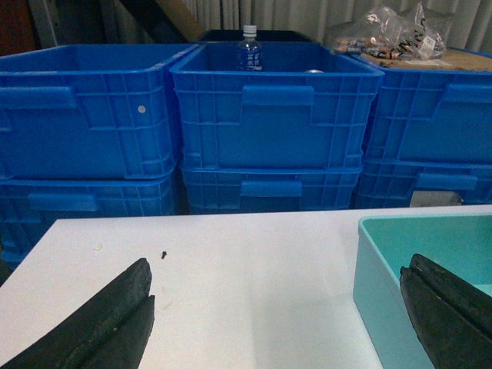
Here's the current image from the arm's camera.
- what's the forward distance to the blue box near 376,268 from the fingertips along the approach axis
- about 132 millimeters
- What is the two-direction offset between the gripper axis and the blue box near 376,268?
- 104 millimeters right, then 132 millimeters down
